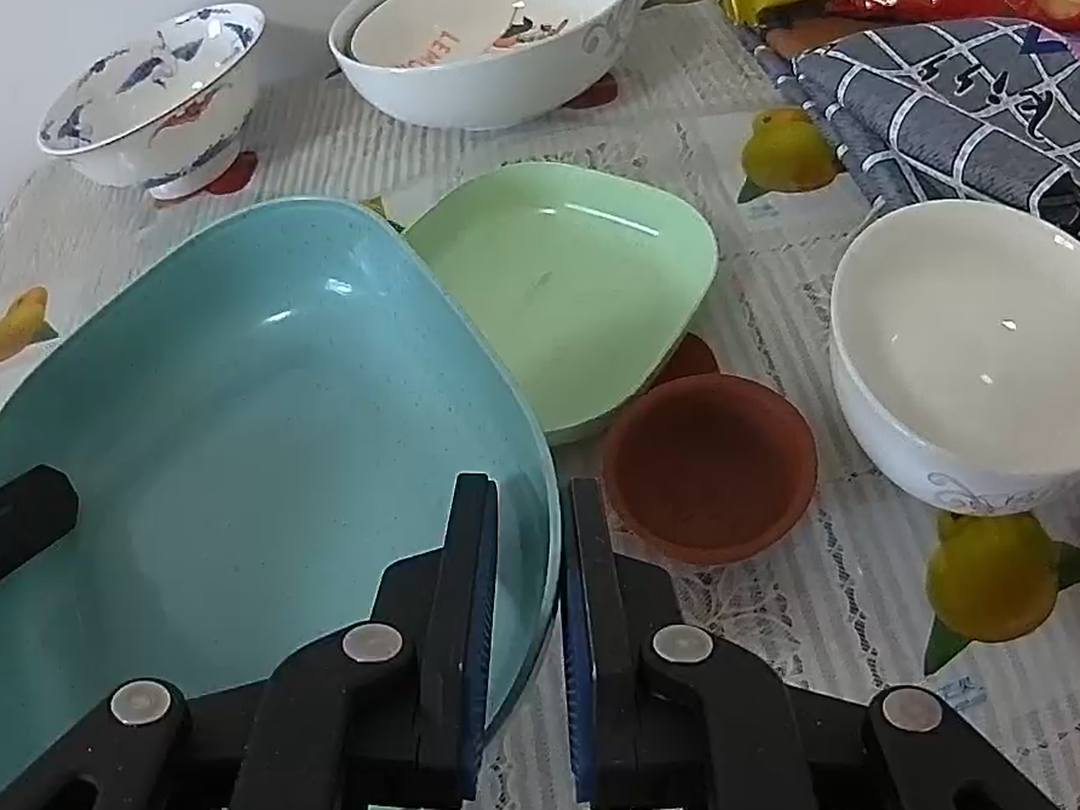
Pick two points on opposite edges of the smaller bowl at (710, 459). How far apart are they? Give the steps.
True size ≈ 7.2 cm
Edge pixels: (602, 468), (816, 468)
Size in pixels = 816 − 602 = 214 px
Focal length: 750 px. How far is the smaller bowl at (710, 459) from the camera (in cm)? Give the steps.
Distance from the camera = focal length × true size ÷ size in pixels = 750 × 7.2 ÷ 214 = 25.2 cm
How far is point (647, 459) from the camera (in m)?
0.254
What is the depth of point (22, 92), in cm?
53.3
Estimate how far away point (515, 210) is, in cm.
37.1
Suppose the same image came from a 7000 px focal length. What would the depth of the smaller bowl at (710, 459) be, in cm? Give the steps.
Distance from the camera = focal length × true size ÷ size in pixels = 7000 × 7.2 ÷ 214 = 235.5 cm
